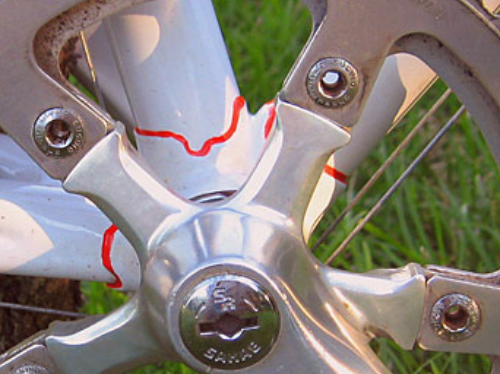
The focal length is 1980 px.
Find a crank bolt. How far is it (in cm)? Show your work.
Position in the image: (228, 322)
Edges: (179, 313), (278, 329)
Size in pixels = sqrt((278 - 179)^2 + (329 - 313)^2) = 100 px
True size: about 2.3 cm
Depth = focal length * true size / size in pixels = 1980 * 2.3 / 100 = 45.5 cm
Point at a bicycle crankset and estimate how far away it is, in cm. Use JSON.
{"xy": [244, 271], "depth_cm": 45.5}
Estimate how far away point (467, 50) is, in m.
0.45
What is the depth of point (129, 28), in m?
0.48
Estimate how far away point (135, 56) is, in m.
0.48
